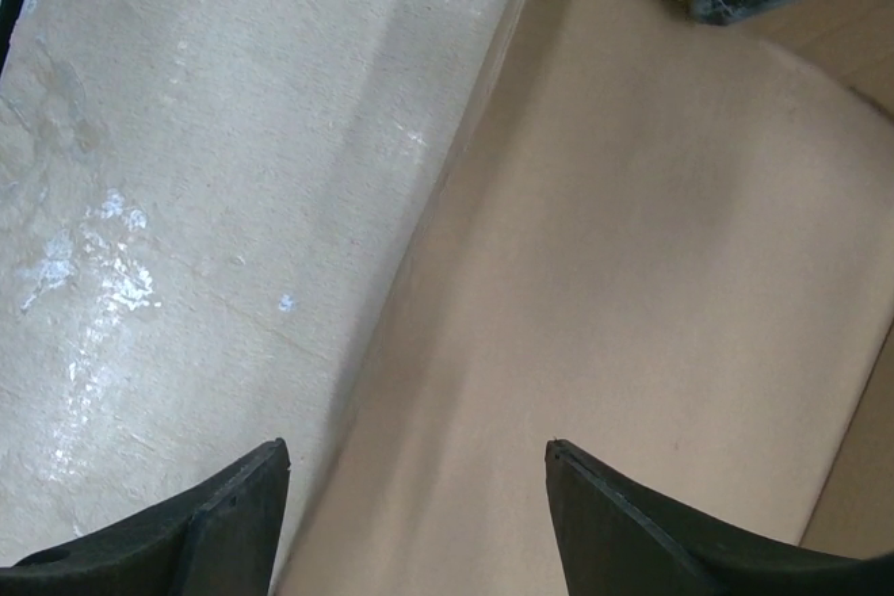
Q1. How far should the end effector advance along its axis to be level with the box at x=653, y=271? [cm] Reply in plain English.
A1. For the fingertips to be even with the box at x=653, y=271, the arm must advance 7 cm.

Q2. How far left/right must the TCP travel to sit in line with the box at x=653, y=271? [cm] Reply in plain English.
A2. For the fingers to line up with the box at x=653, y=271, the hand should shift 8 cm to the right.

